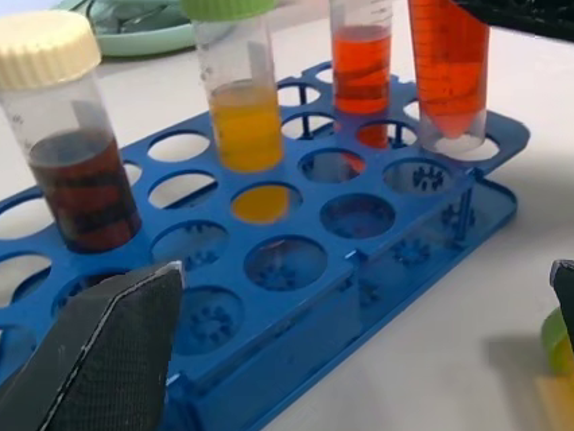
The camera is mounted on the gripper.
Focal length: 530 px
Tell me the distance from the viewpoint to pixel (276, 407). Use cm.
About 18.0 centimetres
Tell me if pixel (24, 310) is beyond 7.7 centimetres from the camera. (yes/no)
Yes
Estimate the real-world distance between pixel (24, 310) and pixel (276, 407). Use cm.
About 8.6 centimetres
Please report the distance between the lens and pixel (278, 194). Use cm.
About 21.7 centimetres
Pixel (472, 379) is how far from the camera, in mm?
About 190 millimetres
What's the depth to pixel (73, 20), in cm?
About 15.7 centimetres
